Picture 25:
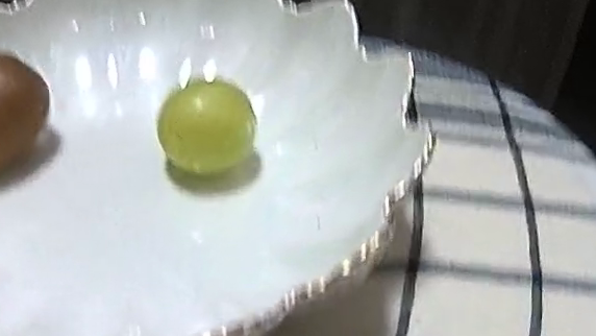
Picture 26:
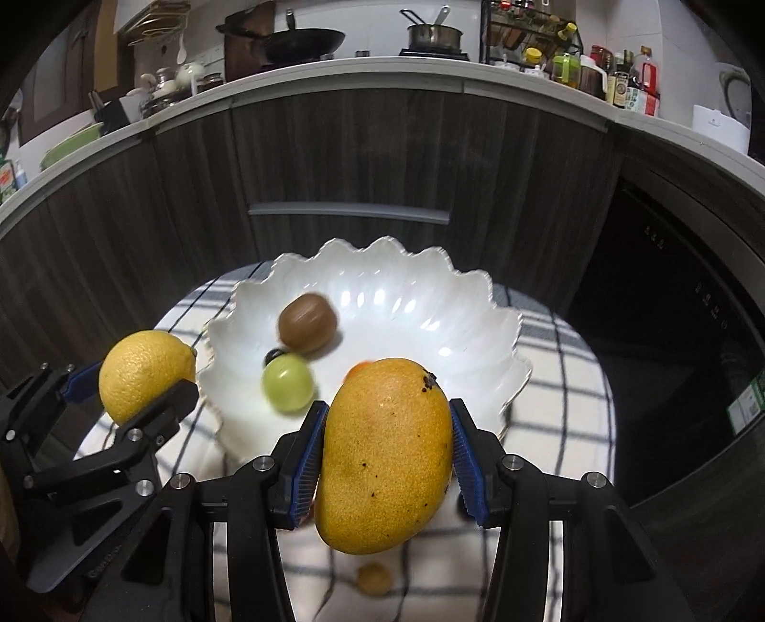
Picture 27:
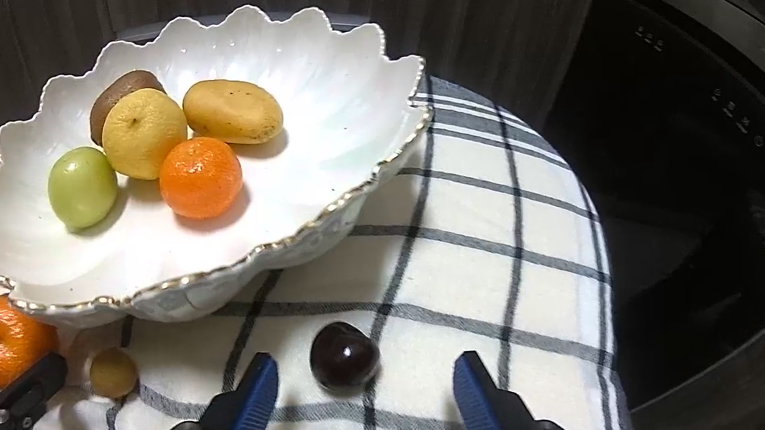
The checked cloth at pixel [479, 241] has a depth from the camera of 8.0 in.
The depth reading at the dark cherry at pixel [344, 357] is 5.4 in.
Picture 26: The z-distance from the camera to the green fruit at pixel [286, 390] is 9.1 in.
